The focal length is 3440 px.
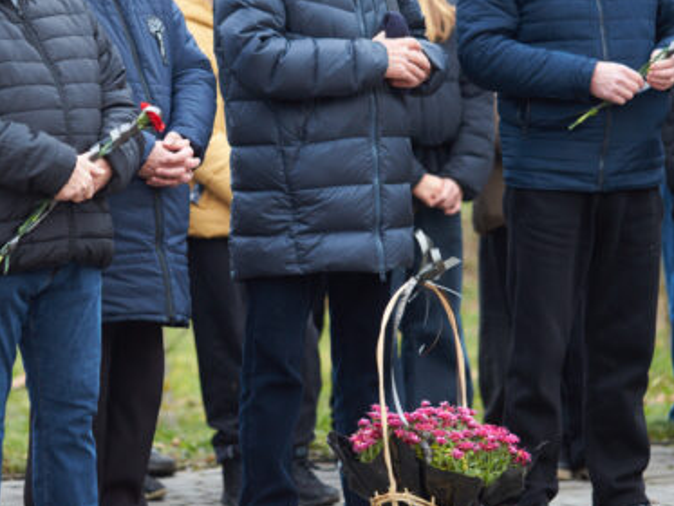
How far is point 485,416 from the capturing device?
1550 centimetres

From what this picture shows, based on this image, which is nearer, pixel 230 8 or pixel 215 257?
pixel 230 8

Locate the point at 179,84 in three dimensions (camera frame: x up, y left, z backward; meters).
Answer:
(0.58, 0.54, -11.89)

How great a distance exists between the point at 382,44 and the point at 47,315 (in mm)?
1589

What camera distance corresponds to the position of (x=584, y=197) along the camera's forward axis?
12.3m

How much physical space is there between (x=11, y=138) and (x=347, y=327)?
7.08ft

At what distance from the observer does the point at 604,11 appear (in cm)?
1228

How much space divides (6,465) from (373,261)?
571 cm

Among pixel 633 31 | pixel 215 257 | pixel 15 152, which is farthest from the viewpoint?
pixel 215 257

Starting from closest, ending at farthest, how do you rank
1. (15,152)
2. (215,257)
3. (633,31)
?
(15,152), (633,31), (215,257)

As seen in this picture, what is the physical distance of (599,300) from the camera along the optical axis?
12.6 meters

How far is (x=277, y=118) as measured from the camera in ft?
37.7

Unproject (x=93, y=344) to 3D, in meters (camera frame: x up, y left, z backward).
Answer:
(-0.29, 0.76, -10.77)

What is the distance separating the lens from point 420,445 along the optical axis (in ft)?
36.3

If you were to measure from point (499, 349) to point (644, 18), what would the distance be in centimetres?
393

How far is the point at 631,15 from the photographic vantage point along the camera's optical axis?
12342 millimetres

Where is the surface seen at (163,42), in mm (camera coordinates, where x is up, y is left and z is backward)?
(723, 596, -11813)

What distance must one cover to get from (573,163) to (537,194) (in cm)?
18

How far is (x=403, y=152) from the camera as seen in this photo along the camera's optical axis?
11.7 m

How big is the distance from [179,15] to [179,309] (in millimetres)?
1330

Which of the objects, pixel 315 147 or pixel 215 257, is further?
pixel 215 257

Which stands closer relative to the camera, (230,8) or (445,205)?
(230,8)

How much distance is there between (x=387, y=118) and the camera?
11.6 metres
